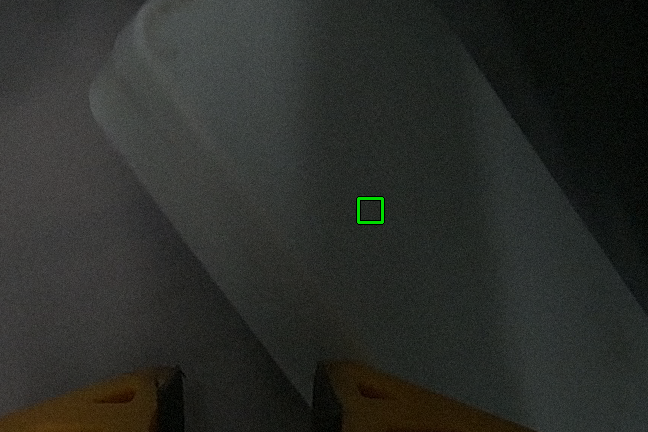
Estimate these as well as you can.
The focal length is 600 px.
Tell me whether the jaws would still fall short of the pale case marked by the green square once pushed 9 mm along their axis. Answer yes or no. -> Yes.
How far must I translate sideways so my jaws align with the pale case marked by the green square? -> 20 mm right.
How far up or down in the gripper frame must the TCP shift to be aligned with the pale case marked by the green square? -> Offset is 22 mm up.
